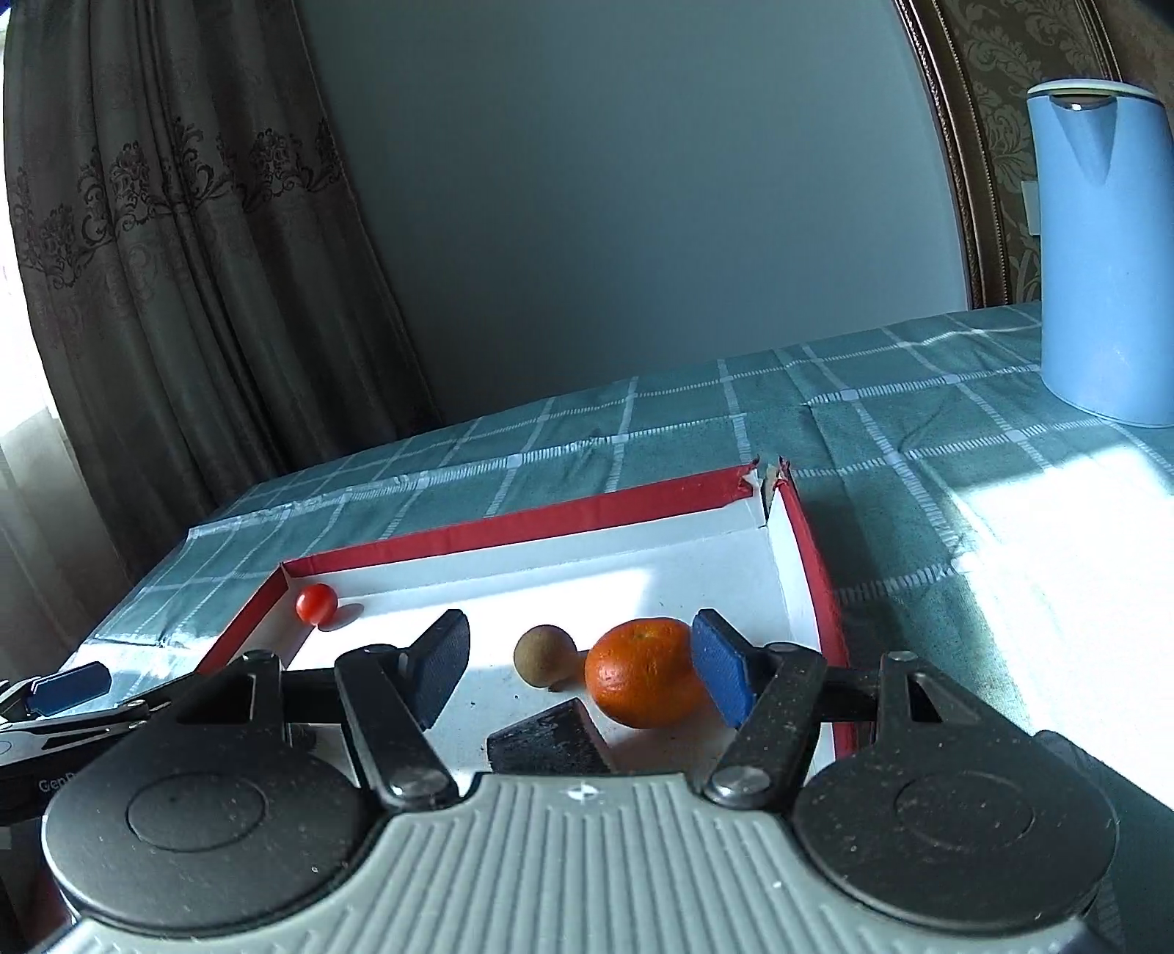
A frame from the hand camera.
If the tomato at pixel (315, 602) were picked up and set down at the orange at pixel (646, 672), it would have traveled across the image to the right.
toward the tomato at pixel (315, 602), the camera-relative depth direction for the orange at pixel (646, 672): farther
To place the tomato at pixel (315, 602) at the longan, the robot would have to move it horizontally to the right in the image.
